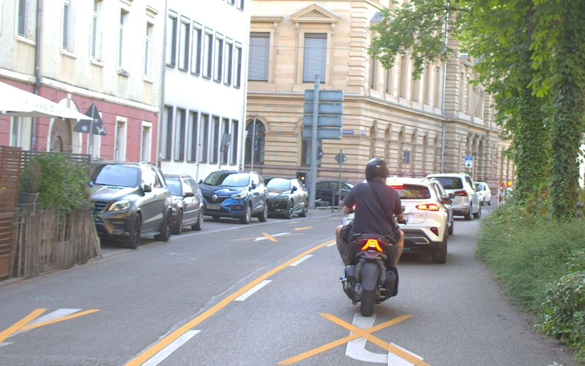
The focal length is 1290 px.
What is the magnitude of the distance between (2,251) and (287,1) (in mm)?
56278

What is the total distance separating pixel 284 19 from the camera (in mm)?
71703

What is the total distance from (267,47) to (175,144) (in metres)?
25.5

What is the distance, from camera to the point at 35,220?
18.3m

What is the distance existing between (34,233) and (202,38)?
32366 mm

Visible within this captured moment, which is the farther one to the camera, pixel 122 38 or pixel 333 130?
pixel 333 130

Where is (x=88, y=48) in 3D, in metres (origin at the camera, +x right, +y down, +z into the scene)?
(-5.75, -3.75, 36.33)

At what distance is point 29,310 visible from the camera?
1432 centimetres

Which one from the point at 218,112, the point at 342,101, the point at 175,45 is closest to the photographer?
the point at 175,45

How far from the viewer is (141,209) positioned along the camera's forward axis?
2495 centimetres

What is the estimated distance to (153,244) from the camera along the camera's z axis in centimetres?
2625

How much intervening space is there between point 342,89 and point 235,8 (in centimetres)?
615

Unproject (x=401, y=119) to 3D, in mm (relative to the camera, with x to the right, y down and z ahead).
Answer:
(6485, -3750, 76875)

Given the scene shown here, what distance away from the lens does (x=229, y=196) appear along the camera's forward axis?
38.7 m

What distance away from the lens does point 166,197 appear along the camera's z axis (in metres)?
26.8

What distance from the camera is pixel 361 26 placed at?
2792 inches

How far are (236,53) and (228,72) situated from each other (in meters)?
1.04

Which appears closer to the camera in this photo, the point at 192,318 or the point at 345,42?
the point at 192,318

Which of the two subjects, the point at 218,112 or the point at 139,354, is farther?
the point at 218,112

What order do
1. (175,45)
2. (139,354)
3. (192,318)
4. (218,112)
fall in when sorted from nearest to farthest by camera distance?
(139,354), (192,318), (175,45), (218,112)

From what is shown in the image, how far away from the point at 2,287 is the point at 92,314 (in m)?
3.32

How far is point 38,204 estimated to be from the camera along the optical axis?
18.5m

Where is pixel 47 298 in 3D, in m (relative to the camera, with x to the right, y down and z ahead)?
(-2.99, 1.40, 15.72)
